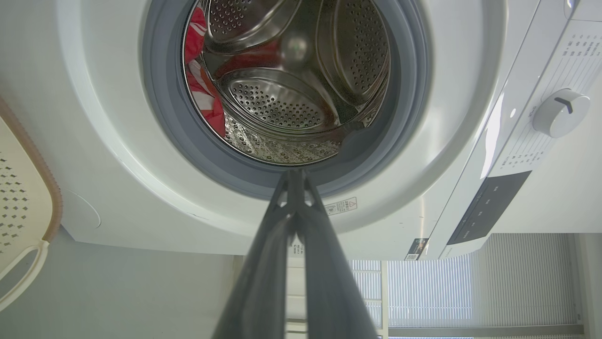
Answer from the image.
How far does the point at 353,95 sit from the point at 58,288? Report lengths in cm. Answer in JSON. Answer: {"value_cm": 83.7}
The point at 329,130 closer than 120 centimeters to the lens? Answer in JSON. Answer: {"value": true}
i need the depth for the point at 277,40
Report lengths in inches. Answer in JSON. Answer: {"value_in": 23.9}
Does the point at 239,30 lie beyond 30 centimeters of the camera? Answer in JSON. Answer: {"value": true}
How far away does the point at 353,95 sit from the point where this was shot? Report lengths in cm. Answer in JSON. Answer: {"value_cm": 67.1}
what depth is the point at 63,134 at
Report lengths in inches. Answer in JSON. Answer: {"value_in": 12.5}
